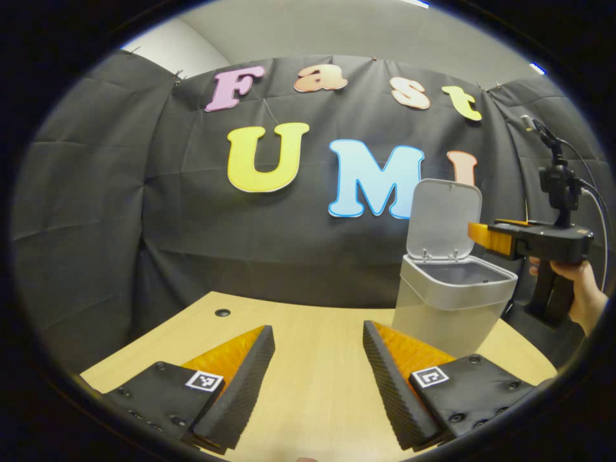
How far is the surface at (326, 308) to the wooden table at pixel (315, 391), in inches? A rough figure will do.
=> 16
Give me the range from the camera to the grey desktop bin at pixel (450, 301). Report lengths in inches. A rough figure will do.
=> 10
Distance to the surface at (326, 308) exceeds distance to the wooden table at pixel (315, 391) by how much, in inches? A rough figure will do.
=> 16
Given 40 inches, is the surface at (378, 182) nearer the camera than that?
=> Yep.
